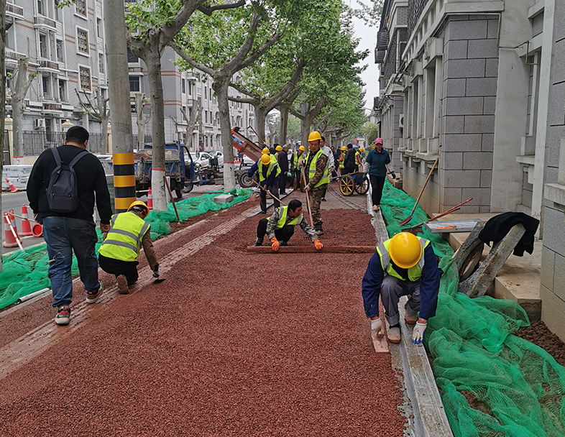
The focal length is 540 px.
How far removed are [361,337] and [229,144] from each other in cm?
1539

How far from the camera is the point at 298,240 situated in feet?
30.5

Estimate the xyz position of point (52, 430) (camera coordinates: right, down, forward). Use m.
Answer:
(-1.42, 1.31, 3.34)

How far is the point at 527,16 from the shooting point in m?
9.02

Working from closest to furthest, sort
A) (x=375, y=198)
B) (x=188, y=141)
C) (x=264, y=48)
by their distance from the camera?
(x=375, y=198), (x=264, y=48), (x=188, y=141)

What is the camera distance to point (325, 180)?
10078mm

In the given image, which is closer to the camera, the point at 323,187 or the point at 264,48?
the point at 323,187

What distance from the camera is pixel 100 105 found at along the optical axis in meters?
39.4

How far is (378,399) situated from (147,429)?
150 centimetres

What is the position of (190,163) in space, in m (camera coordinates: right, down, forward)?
(-3.70, -2.20, 21.62)

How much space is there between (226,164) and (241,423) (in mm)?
16218

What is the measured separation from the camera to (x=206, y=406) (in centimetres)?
355

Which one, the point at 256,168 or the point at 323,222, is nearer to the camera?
the point at 323,222

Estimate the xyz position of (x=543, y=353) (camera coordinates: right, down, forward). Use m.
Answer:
(1.97, 1.02, 4.07)

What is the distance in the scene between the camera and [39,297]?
20.9 feet

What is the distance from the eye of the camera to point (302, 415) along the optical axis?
3418 mm

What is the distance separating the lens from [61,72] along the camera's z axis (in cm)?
4328

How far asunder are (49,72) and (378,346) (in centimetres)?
4349

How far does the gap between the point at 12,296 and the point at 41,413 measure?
3.12m

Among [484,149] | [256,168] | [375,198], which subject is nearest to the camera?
[484,149]

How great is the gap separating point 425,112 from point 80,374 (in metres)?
11.4

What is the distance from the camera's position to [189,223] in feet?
40.6

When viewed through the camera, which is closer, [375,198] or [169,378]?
[169,378]
